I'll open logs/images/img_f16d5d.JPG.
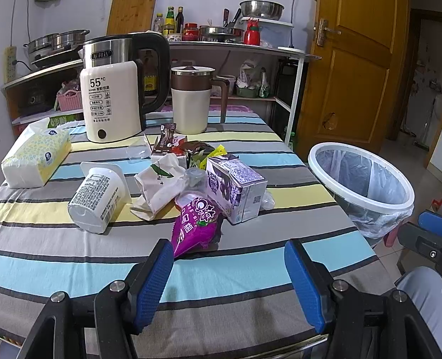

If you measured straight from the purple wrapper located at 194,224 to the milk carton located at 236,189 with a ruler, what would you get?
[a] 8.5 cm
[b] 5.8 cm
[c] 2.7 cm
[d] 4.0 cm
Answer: b
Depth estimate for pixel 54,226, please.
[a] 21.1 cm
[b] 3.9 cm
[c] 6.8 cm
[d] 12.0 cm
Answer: a
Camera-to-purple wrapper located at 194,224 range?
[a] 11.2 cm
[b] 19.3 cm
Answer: b
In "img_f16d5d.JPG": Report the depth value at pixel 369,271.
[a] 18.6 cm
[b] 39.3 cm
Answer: a
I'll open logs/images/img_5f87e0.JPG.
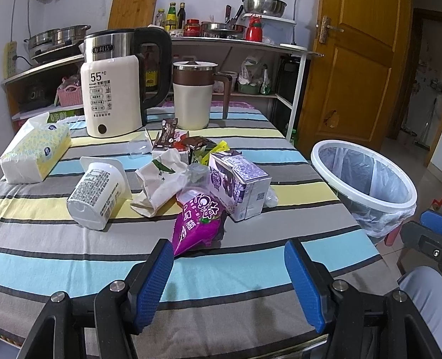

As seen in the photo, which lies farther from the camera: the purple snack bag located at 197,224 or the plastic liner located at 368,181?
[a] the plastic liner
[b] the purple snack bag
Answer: a
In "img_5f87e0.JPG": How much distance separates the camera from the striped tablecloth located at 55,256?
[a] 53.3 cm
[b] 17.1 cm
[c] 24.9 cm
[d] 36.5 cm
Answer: b
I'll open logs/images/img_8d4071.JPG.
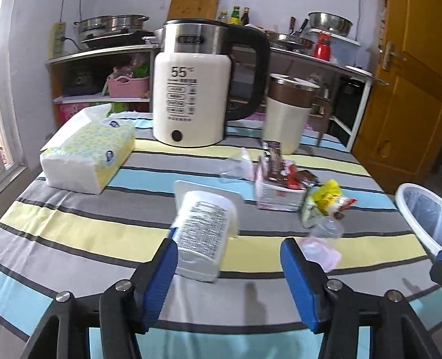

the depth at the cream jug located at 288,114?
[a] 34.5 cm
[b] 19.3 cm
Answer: a
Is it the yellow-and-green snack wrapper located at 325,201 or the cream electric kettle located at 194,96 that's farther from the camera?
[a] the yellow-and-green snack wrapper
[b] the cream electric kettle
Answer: b
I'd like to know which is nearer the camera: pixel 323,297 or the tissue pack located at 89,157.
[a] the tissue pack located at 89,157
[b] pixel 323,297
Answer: b
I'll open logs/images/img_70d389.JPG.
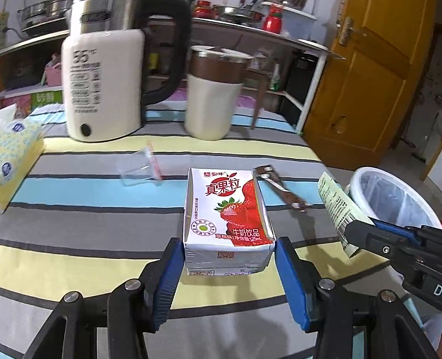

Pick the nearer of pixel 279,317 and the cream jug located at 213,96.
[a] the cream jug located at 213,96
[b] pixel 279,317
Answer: b
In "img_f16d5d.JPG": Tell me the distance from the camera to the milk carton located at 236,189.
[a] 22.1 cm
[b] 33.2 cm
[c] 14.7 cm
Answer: a
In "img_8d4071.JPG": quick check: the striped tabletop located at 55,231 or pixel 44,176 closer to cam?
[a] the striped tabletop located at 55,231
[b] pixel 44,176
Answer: a
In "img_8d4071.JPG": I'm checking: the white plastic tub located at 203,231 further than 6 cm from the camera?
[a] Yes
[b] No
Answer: a
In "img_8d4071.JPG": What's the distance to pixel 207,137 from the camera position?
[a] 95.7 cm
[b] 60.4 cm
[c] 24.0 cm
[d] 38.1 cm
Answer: d
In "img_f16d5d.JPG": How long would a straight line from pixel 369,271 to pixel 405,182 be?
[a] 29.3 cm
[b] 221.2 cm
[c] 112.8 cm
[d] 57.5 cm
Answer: a
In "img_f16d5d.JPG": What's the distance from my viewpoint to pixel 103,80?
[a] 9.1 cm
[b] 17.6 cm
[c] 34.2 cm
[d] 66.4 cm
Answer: c
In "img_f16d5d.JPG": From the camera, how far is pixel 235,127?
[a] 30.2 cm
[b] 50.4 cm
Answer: b
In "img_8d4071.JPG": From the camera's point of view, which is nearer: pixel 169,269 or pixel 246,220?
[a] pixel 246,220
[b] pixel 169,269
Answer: b
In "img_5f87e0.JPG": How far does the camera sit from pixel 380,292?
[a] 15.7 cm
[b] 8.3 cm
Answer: a
